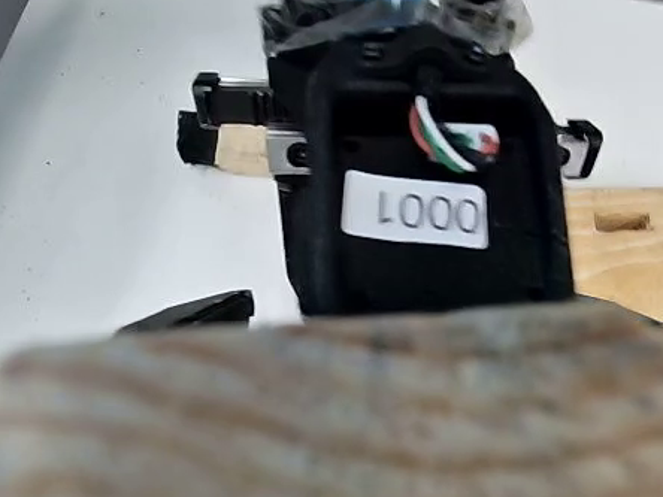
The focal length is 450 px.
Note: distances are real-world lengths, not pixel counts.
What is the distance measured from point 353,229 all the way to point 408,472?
1.83 inches

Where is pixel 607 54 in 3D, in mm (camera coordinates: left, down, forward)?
(-224, -158, 362)

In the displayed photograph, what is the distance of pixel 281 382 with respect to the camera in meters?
0.060

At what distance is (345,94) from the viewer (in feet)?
0.342

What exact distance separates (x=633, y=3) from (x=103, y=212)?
1.496ft

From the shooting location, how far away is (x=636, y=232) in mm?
251

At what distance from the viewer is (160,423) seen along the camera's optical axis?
5.6cm

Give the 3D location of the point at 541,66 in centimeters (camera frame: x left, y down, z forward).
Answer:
(-16.6, -14.4, 35.7)

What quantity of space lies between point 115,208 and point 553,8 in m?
0.378

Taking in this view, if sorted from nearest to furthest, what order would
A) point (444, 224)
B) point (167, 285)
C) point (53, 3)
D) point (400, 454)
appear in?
point (400, 454)
point (444, 224)
point (167, 285)
point (53, 3)

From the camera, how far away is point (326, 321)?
65mm

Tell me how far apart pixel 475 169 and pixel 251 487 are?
0.076m

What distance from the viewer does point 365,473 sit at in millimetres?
50

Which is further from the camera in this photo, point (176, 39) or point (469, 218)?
point (176, 39)

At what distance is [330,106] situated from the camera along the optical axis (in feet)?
0.340

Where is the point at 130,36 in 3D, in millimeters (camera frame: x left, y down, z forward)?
(150, -159, 381)

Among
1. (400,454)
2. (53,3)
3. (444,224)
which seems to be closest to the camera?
(400,454)

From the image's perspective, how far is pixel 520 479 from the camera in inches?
1.85

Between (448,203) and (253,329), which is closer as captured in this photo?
(253,329)

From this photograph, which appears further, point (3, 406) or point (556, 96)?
point (556, 96)

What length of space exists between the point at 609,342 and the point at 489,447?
25mm

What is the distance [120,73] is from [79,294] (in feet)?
0.568

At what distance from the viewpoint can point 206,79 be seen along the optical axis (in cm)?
16.1
